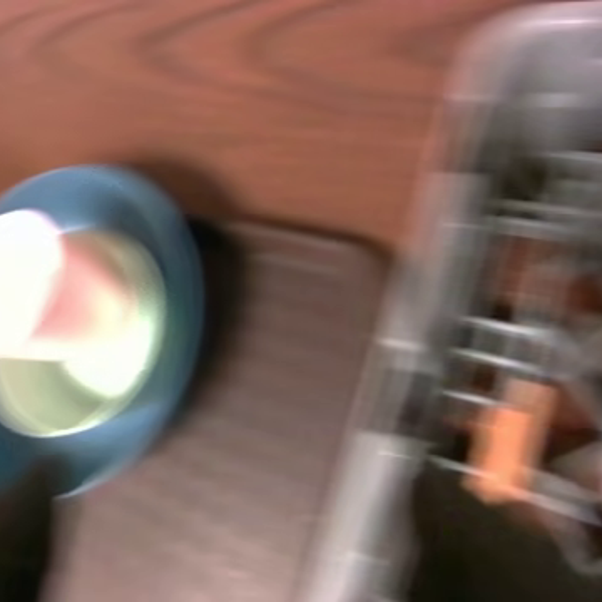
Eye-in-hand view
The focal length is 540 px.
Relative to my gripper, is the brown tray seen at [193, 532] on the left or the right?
left
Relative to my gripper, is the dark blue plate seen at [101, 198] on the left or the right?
left
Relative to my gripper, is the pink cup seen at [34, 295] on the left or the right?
left
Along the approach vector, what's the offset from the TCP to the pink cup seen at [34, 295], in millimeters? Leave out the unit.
174
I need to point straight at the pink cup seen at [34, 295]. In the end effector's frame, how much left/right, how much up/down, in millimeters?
96 to the left, 39 down
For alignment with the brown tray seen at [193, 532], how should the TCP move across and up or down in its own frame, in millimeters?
18 to the left, 171 down
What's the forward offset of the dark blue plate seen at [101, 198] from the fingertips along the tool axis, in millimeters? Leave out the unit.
276
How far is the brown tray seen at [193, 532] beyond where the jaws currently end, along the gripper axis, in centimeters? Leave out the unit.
14.7
